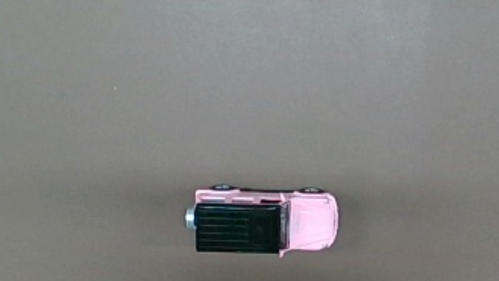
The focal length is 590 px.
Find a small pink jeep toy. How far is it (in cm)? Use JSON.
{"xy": [231, 219], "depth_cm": 48.7}
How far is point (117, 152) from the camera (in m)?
0.528
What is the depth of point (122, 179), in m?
0.533
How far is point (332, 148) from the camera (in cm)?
53.0
